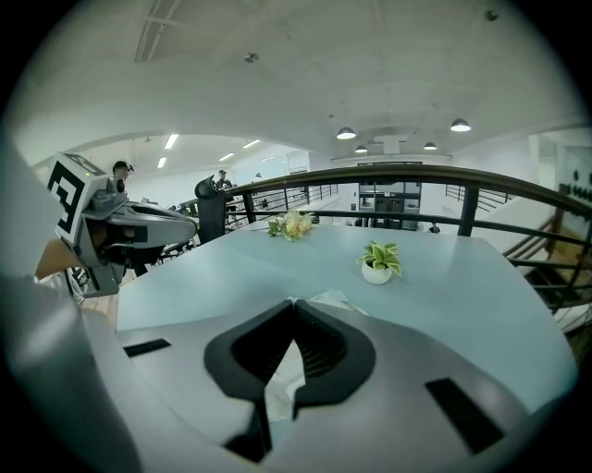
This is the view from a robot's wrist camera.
Query: Camera-to-small potted plant at pixel (378, 261) range?
Result: 23.8 cm
Query: How far does pixel (299, 169) lie from the point of view of this shot?
Result: 531.1 cm
Query: Give the 3D distance separating pixel (329, 171) and the small potted plant at pixel (378, 261).
Result: 55.3 cm
Query: How far from pixel (174, 295) is pixel (203, 168)?
Result: 691.5 cm
Query: In this photo, does pixel (203, 168) lie less than 230 cm from the point the shot was taken from? (yes/no)
Result: no
